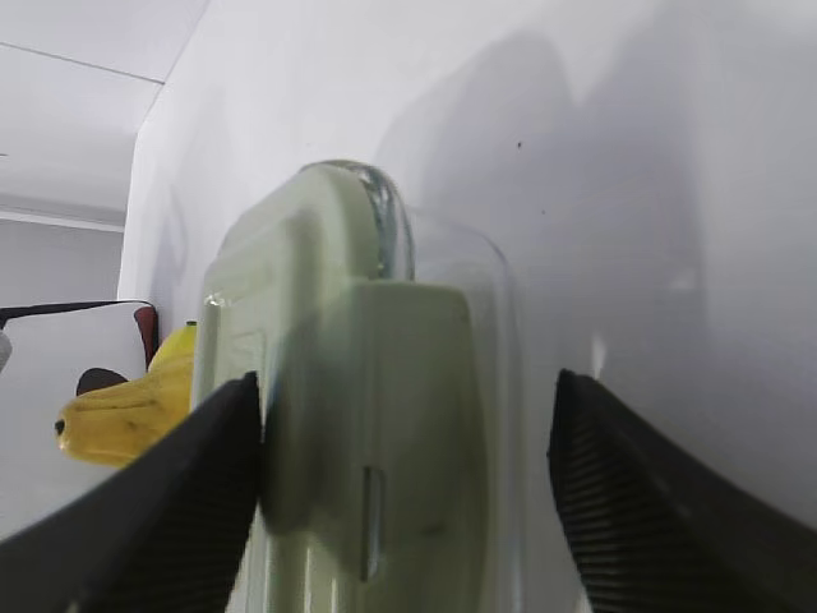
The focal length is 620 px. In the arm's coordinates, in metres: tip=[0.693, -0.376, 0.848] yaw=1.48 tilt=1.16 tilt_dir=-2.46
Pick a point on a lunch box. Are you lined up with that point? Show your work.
Lunch box: at (370, 423)
Going straight down, the gripper lands at: (405, 414)
Gap right in the picture ≈ 0.010 m, after correcting for the viewing angle (in raw pixels, the point is left of the landing spot)
Gap up in the picture ≈ -0.003 m
Picture right, in the arm's axes = (cos(yaw), sin(yaw)) = (cos(1.48), sin(1.48)) = (0.091, 0.996)
Picture up, in the arm's axes = (-sin(yaw), cos(yaw)) = (-0.996, 0.091)
Move = gap right × picture right + gap up × picture up = 0.010 × (0.091, 0.996) + (-0.003) × (-0.996, 0.091) = (0.004, 0.010) m
New position = tip + move = (0.693, -0.376) + (0.004, 0.010) = (0.697, -0.366) m
Distance to move = √(0.004² + 0.010²) = 0.011 m
Lined up (within 0.02 m)? 0.011 < 0.02, so yes
